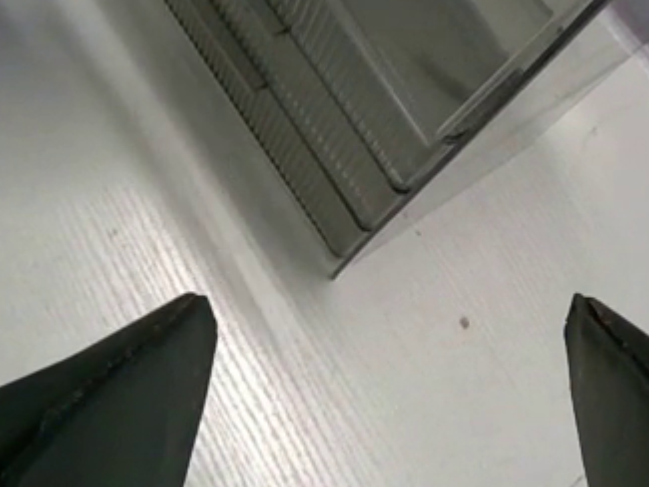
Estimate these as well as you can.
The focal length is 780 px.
> distance camera the spot at pixel <350, 64>
A) 171 millimeters B) 305 millimeters
B)
> distance camera the spot at pixel <120, 342>
A) 205 millimeters B) 597 millimeters C) 350 millimeters D) 120 millimeters
D)
> distance camera the spot at pixel <158, 320>
A) 256 millimeters B) 132 millimeters
B)
> distance camera the spot at pixel <310, 392>
A) 1840 millimeters B) 395 millimeters C) 853 millimeters D) 183 millimeters
B)
> distance camera the spot at pixel <462, 422>
A) 125 millimeters B) 409 millimeters C) 226 millimeters
B)
> distance camera the spot at pixel <148, 440>
A) 253 millimeters B) 119 millimeters
B)
> Is the spot at pixel <40, 316> more distant from the camera than 260 millimeters?
A) Yes B) No
A)
